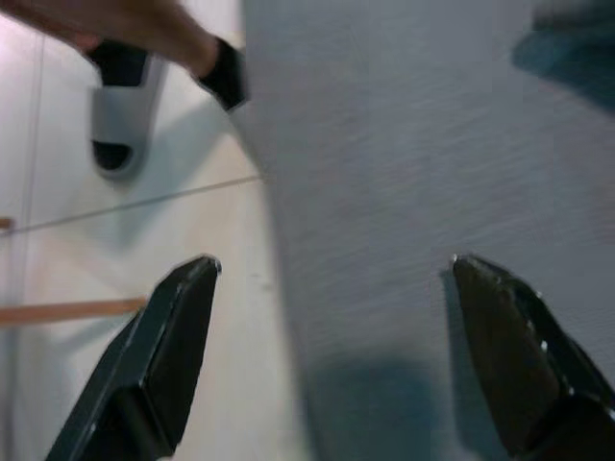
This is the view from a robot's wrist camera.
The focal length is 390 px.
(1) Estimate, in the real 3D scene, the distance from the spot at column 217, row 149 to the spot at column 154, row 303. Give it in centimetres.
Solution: 58.8
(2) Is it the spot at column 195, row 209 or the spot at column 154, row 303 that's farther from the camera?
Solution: spot at column 195, row 209
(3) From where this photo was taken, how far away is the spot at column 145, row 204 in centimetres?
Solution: 66.6
